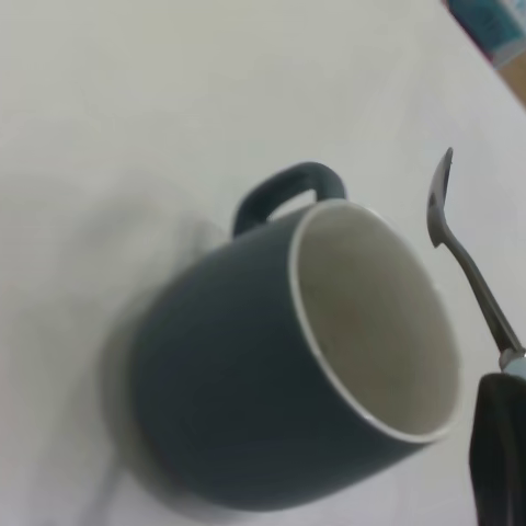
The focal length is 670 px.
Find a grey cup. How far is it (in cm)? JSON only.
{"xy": [238, 373], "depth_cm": 19.2}
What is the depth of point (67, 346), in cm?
23.2
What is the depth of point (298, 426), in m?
0.190
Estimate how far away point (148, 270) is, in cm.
26.9
